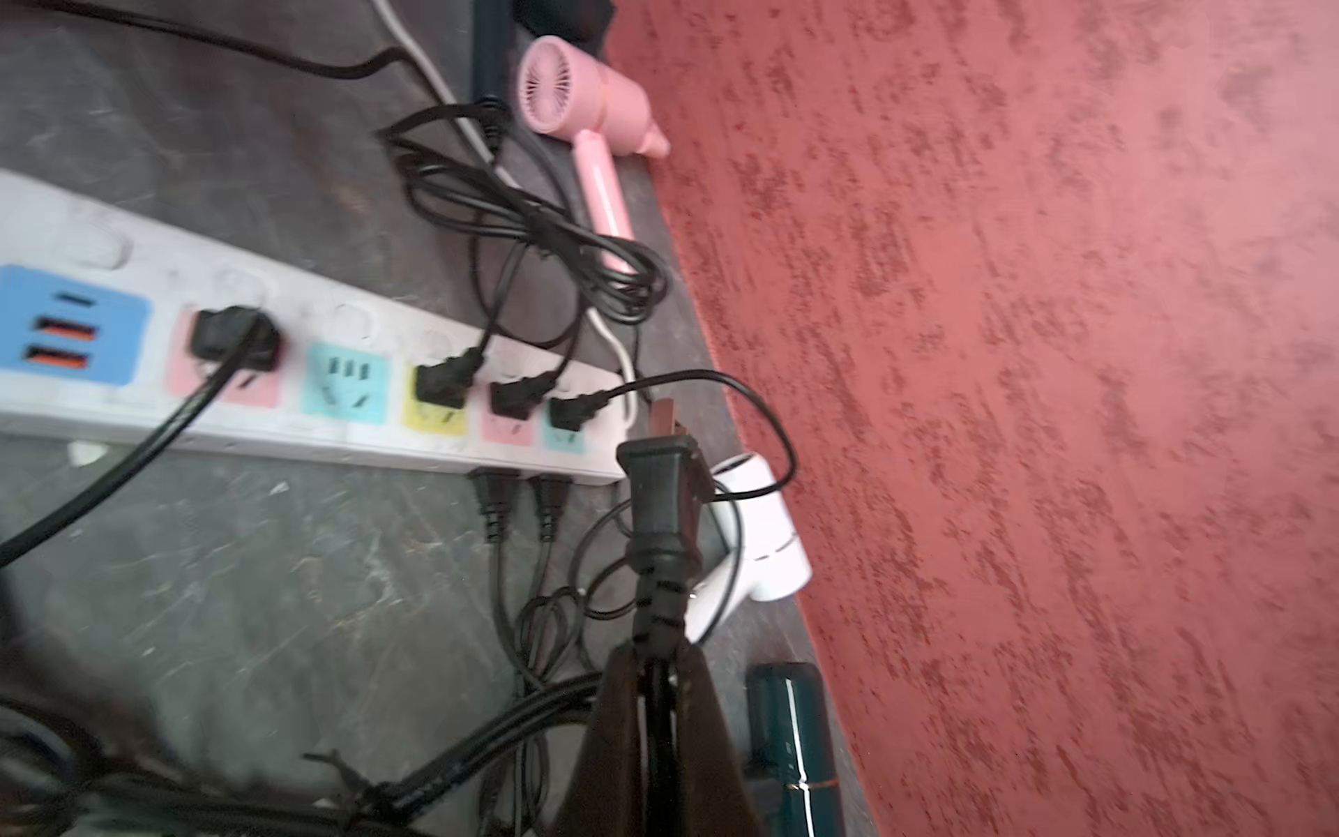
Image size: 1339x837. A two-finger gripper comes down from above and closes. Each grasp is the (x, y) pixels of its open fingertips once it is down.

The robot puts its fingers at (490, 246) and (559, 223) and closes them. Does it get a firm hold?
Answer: Yes

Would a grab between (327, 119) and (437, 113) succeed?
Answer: No

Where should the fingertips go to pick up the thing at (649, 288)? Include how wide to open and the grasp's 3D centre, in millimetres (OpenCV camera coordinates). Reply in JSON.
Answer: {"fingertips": [[571, 319], [614, 264]], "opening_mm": 51, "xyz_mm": [-32, -54, 226]}

